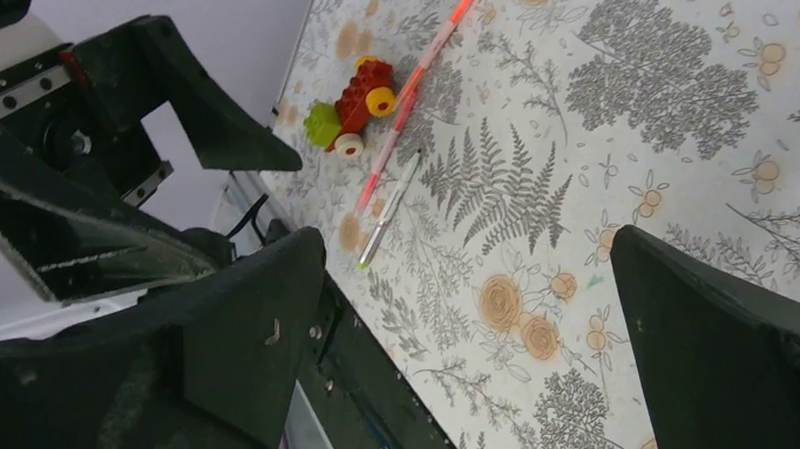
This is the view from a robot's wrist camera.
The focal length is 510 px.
(1) how far from the pens at pixel [466, 1] are the gripper tips right now
Solution: Approx. 32 cm.
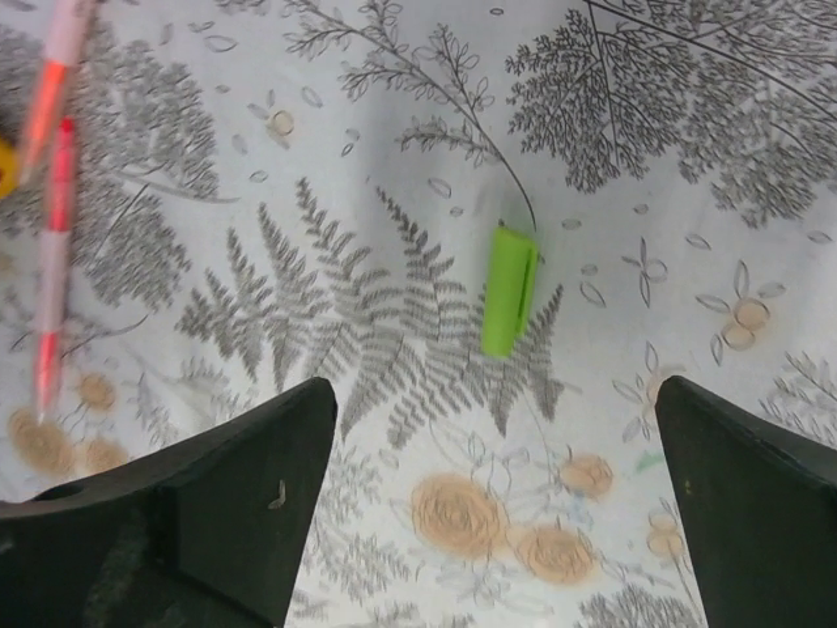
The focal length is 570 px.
(2) how far from the short bright green plastic cap are the gripper tips right now
Solution: Approx. 4 cm.
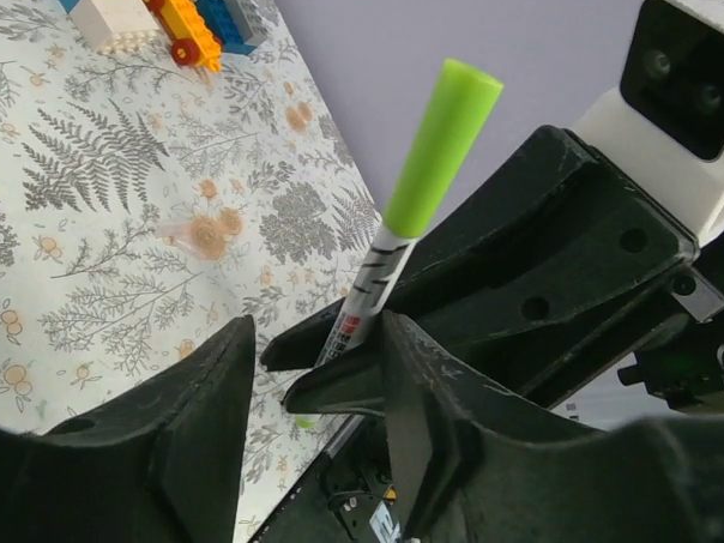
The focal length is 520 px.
(3) how far from the pen at pixel [362, 297] are the gripper tips right now
Solution: Approx. 2 cm.
